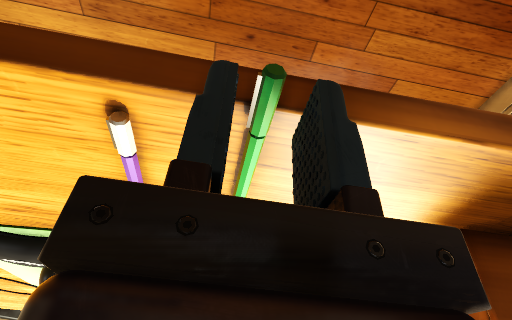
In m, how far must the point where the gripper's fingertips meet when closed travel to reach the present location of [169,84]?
0.06

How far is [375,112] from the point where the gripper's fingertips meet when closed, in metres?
0.07

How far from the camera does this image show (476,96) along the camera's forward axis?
3.467 ft

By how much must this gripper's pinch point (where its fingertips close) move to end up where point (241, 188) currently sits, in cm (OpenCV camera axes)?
(-1.5, 4.3, 6.9)

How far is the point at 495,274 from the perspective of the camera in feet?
0.73

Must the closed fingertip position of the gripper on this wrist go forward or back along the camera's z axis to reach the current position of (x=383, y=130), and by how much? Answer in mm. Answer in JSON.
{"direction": "forward", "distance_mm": 32}

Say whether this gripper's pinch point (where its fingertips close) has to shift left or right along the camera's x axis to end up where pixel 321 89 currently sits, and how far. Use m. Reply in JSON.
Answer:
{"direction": "right", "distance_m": 0.019}

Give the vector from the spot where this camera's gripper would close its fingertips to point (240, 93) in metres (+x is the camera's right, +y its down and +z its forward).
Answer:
(-0.014, -0.011, 0.025)

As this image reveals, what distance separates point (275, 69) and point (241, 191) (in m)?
0.10

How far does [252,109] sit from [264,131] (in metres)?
0.01

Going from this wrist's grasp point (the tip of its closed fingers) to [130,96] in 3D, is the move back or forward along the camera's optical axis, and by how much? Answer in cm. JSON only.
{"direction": "forward", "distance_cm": 2.3}

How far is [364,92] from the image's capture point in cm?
17.3

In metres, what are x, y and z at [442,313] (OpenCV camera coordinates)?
(0.040, 0.033, 0.063)

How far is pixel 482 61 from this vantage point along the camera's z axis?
0.95 metres

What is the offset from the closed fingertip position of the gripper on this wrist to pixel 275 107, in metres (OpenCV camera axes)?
(0.004, -0.002, 0.013)

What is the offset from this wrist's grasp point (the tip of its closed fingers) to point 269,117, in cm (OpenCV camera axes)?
(0.1, 0.3, 1.5)

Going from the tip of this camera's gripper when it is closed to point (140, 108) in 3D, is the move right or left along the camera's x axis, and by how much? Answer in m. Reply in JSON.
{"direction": "left", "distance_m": 0.068}

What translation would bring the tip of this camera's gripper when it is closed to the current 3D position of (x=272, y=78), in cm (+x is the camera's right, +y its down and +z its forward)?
(0.1, -1.1, -0.4)

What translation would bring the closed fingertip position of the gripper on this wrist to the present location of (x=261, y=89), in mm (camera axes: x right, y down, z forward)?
(-3, -8, 3)
